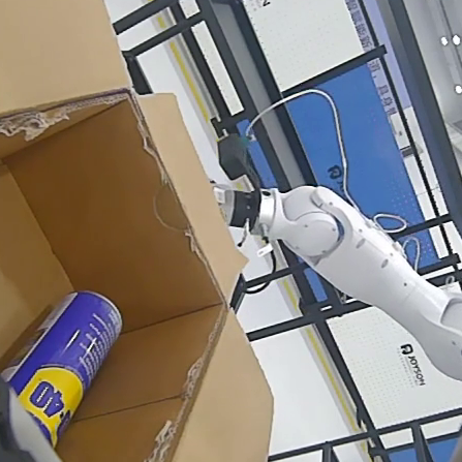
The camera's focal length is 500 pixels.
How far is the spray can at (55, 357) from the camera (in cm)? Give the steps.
Real span ~ 5.3 cm
Edges: (33, 343), (92, 380)
Span in pixels = sqrt((92 - 33)**2 + (380 - 343)**2) = 70 px
Depth = focal length * real span / span in pixels = 500 * 5.3 / 70 = 37.9 cm
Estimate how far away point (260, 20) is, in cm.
293.8
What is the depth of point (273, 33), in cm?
295.7
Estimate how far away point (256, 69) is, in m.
1.19
